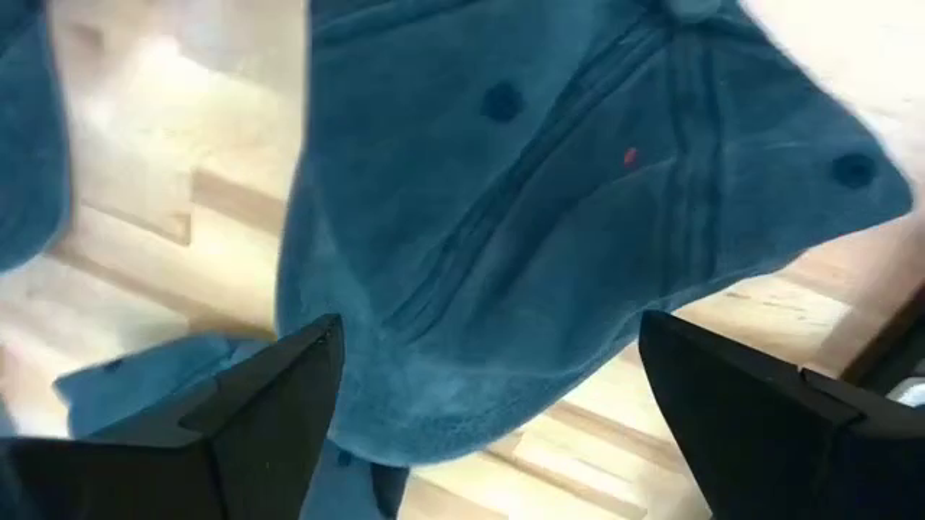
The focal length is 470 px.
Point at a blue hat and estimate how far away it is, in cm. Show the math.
Location: (583, 158)
Endpoints: (285, 232), (850, 232)
Size in pixels = 850 - 285 = 565 px
Physical size ≈ 20.0 cm
Depth = focal length × physical size / size in pixels = 470 × 20.0 / 565 = 16.6 cm
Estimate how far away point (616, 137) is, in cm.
15.6
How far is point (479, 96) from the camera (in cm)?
15.6
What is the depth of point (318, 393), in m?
0.089
